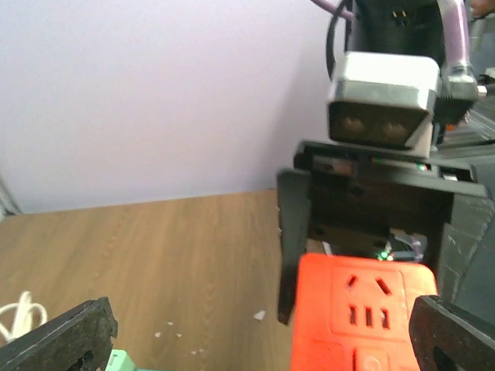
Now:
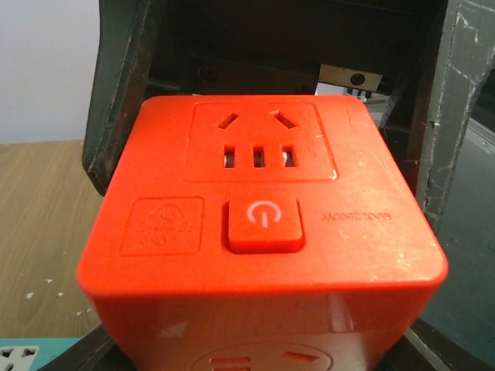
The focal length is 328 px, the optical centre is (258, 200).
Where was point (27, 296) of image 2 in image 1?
[156, 335]
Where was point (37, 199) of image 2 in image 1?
[155, 253]
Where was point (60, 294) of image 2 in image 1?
[179, 336]
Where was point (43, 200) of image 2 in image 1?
[160, 253]
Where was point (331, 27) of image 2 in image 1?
[387, 209]
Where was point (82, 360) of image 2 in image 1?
out of view
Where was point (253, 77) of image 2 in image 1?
[338, 228]
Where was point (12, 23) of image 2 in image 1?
[138, 116]
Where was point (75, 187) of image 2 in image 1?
[182, 242]
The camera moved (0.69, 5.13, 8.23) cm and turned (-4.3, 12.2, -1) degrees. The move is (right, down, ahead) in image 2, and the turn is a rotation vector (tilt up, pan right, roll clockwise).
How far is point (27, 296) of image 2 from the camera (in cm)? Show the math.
Match in image 1: (156, 335)
Lens distortion: small
Without the rotation = (156, 335) rotated by (4.3, -12.2, 1) degrees = (75, 316)
Disparity in x = 75 - 27 = 48 px
Pixels from centre = 75 - 258 = -183 px
Depth = (focal length * move right - pixels from centre * move ahead) / disparity = (328 * 0.69 - (-183) * 8.23) / 48 = (226.32 - (-1506.09)) / 48 = 1732.41 / 48 = 36.1 cm
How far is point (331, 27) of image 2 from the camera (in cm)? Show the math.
Match in image 1: (387, 209)
Lens distortion: small
Without the rotation = (387, 209) rotated by (4.3, -12.2, 1) degrees = (312, 186)
Disparity in y = 186 - 27 = 159 px
Pixels from centre = 186 - 200 = -14 px
Depth = (focal length * move down - pixels from centre * move ahead) / disparity = (328 * 5.13 - (-14) * 8.23) / 159 = (1682.64 - (-115.22)) / 159 = 1797.86 / 159 = 11.3 cm
